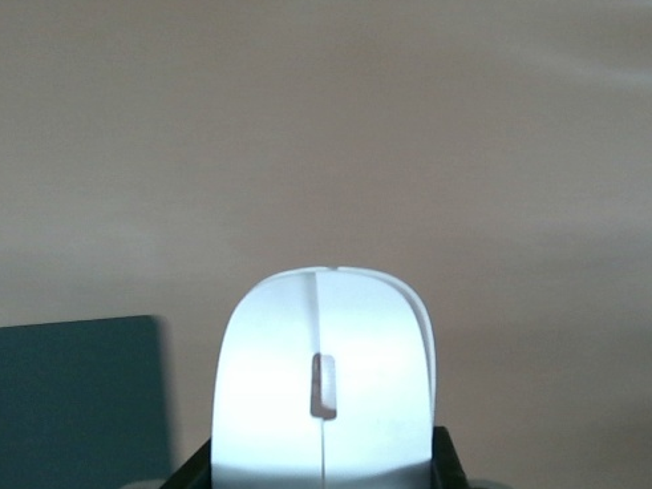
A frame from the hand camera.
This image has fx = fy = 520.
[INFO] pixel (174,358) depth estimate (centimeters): 40.8
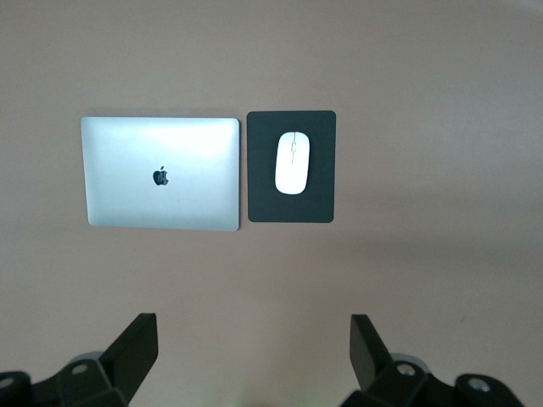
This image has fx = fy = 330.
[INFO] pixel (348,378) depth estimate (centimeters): 68.5
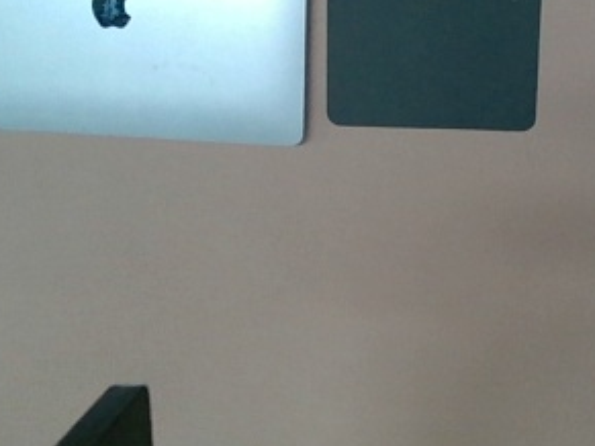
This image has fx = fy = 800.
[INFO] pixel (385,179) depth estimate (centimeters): 63.3
